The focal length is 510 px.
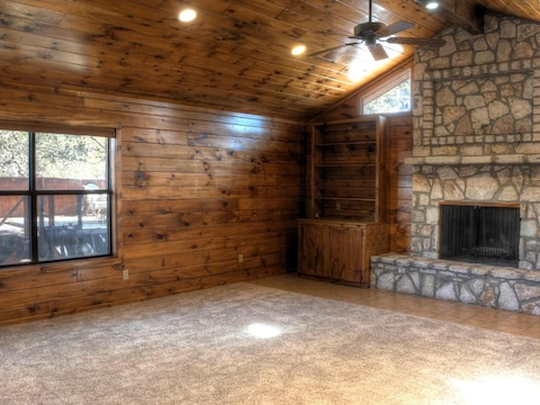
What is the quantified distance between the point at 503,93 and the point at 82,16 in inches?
180

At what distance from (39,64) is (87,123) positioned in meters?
0.80

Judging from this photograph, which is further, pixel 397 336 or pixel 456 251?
pixel 456 251

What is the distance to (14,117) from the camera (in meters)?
4.80

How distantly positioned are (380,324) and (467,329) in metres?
0.79

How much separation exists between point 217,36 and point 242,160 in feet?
7.29

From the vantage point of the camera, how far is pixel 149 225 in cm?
587

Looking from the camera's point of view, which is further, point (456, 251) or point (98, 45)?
point (456, 251)

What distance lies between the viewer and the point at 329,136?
25.0ft

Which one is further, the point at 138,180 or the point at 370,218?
the point at 370,218

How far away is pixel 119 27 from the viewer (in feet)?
14.5

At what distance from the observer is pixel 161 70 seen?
5.30 m

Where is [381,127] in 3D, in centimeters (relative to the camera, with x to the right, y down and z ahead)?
(150, -100, 681)

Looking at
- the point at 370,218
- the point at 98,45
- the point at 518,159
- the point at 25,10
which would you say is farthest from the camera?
the point at 370,218

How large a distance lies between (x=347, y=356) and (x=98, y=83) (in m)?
3.61

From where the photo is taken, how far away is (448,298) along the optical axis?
19.3 ft

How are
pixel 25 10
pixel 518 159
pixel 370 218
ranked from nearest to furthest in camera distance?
pixel 25 10 < pixel 518 159 < pixel 370 218

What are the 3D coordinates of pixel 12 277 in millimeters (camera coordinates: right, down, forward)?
(-2424, 706, 4864)

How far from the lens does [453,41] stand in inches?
242

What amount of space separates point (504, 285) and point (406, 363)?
7.52 feet

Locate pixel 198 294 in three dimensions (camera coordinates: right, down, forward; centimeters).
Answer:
(-86, 111, 617)

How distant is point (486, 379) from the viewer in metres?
3.47

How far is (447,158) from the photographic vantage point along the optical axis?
6.08m
